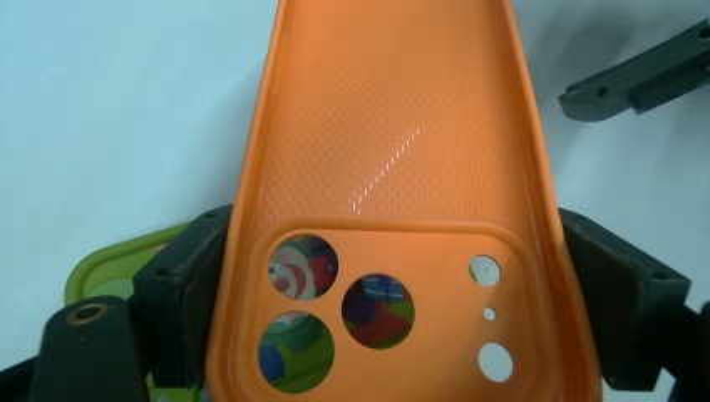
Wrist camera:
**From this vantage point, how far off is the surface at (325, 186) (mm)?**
Approximately 86 mm.

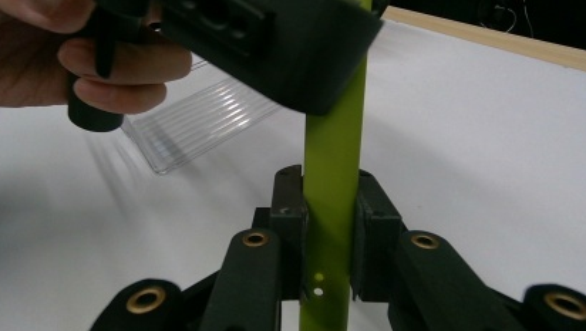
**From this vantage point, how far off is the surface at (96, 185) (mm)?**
Approximately 255 mm.

